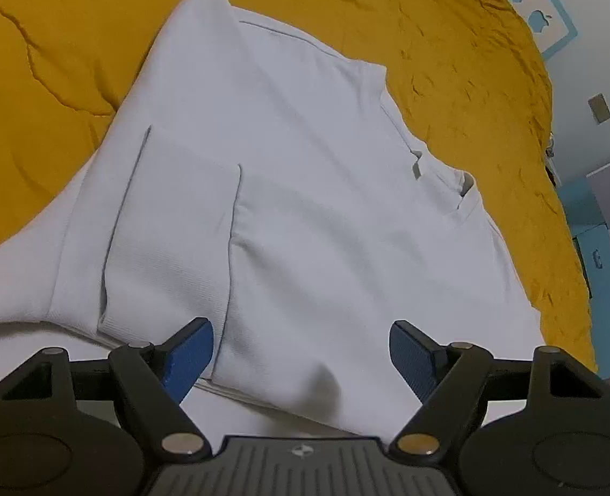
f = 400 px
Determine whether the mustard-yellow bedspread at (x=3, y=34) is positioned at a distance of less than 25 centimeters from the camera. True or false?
True.
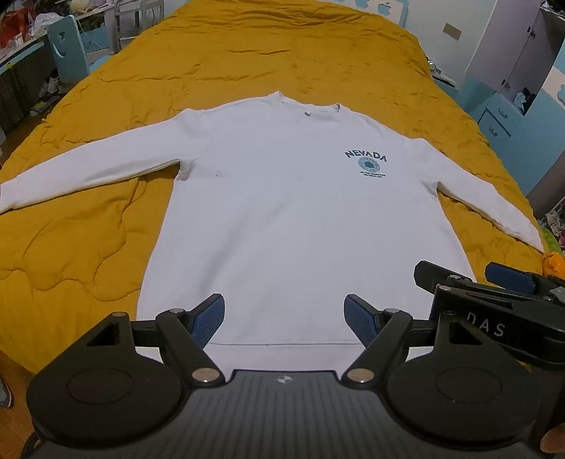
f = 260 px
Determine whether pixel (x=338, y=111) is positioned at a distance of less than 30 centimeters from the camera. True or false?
False.
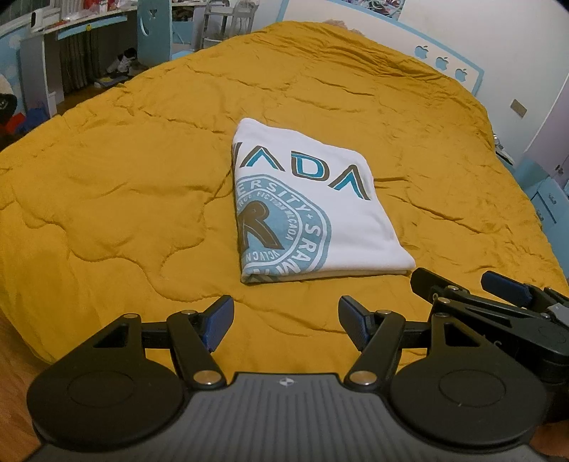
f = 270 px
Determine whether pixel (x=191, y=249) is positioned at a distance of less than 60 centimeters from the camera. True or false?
True.
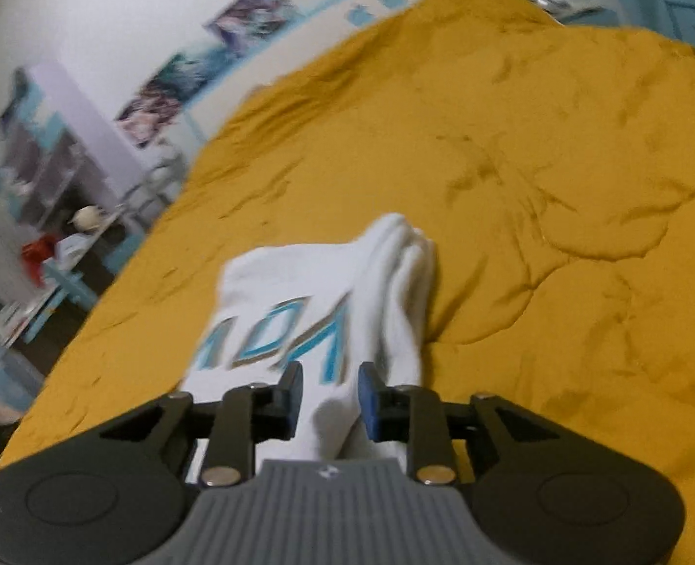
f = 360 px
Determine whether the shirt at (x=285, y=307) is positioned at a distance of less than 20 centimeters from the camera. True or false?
False.
